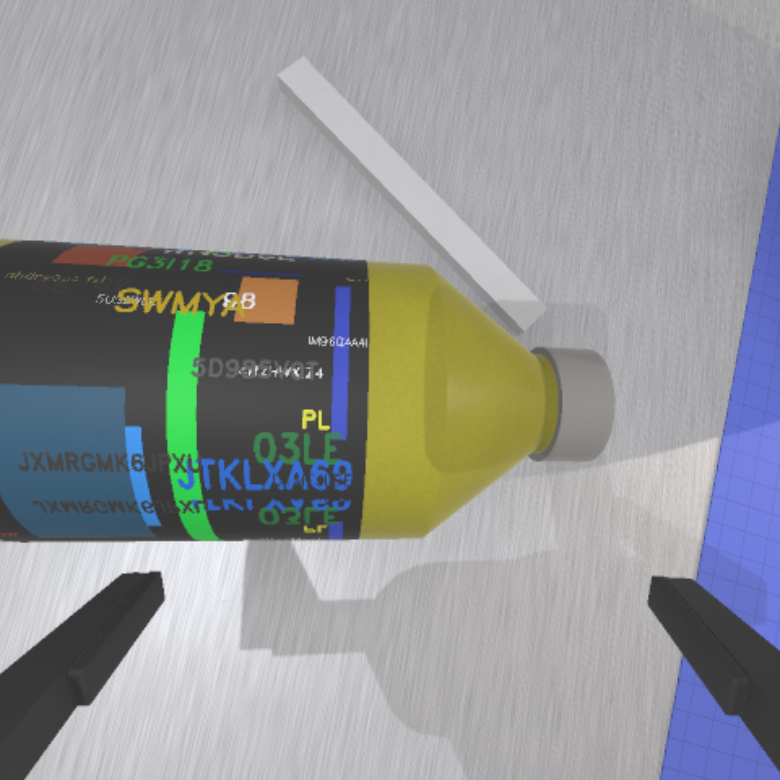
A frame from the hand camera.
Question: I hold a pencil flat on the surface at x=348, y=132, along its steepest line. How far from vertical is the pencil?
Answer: 89°

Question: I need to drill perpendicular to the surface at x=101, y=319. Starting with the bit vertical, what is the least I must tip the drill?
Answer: 13°

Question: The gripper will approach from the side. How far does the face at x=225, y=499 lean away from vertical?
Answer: 47°

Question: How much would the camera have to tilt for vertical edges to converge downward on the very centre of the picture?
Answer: 10°

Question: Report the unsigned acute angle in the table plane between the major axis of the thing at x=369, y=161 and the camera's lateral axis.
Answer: 46°

